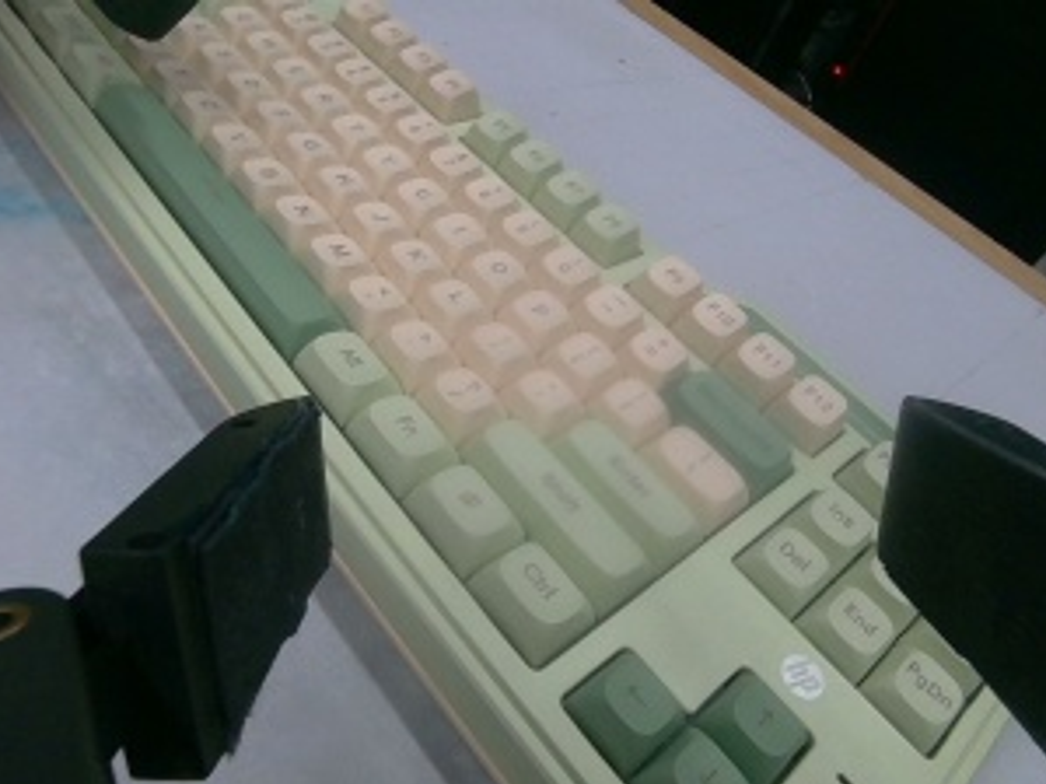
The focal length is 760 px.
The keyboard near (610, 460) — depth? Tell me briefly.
I'd estimate 18.2 centimetres.

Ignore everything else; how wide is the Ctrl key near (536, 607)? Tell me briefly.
Around 2.0 centimetres across.

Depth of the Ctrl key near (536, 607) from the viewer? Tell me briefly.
15.1 centimetres, roughly.

